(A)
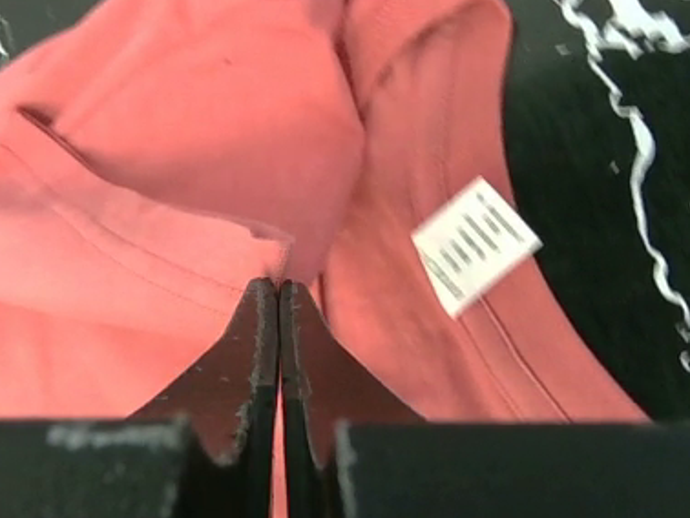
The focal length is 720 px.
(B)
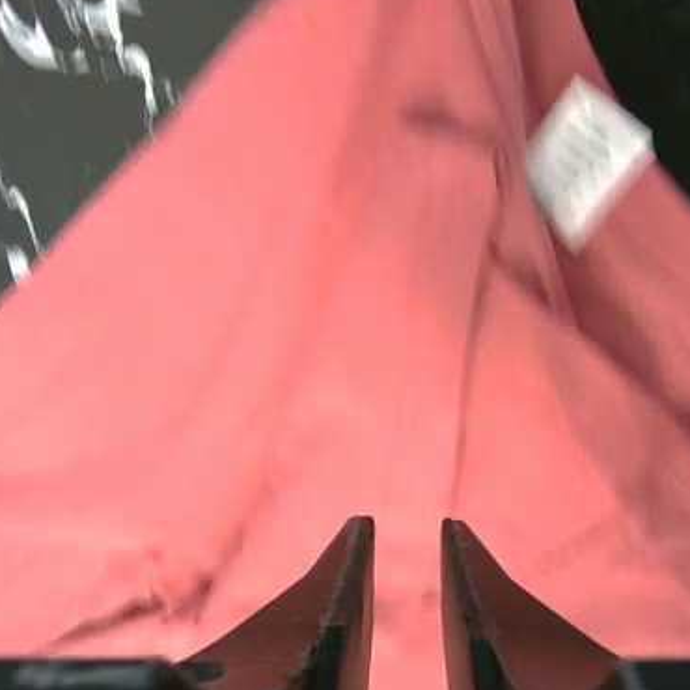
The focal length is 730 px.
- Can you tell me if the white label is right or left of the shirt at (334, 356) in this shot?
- right
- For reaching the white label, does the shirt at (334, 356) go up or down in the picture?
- up
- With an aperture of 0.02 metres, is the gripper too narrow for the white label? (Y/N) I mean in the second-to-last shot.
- Y
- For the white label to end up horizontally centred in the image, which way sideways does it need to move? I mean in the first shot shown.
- left
